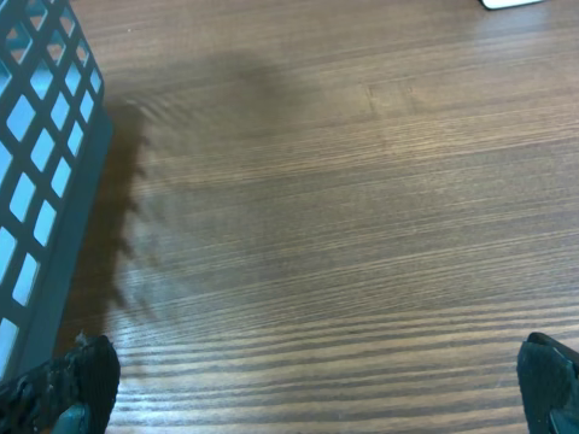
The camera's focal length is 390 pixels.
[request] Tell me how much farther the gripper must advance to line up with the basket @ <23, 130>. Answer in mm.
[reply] The remaining forward travel before the fingers are even with the basket @ <23, 130> is 142 mm.
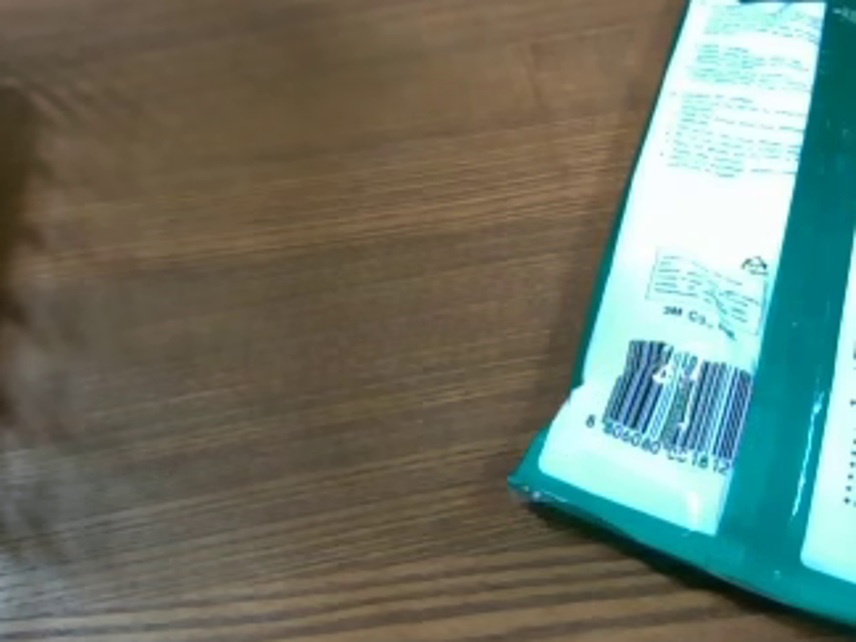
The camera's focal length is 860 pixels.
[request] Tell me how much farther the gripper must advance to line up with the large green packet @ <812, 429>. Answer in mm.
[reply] The remaining forward travel before the fingers are even with the large green packet @ <812, 429> is 123 mm.
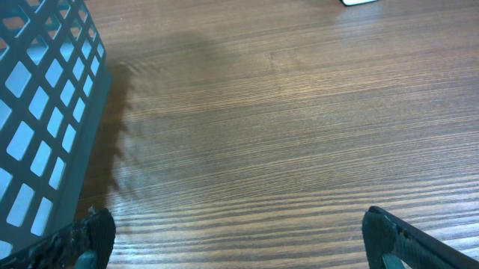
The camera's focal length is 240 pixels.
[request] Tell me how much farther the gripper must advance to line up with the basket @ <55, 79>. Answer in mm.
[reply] The remaining forward travel before the fingers are even with the basket @ <55, 79> is 140 mm.
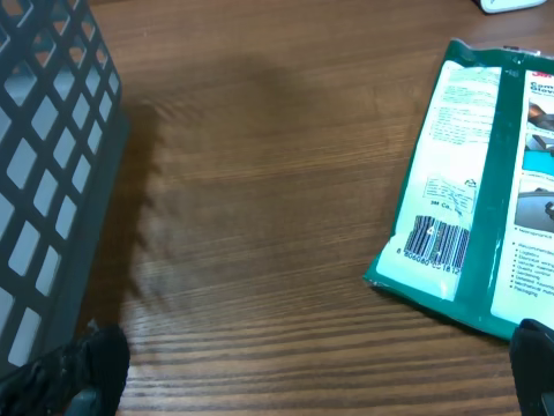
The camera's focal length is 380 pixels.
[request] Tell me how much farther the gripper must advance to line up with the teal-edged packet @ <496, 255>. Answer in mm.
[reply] The remaining forward travel before the fingers are even with the teal-edged packet @ <496, 255> is 121 mm.
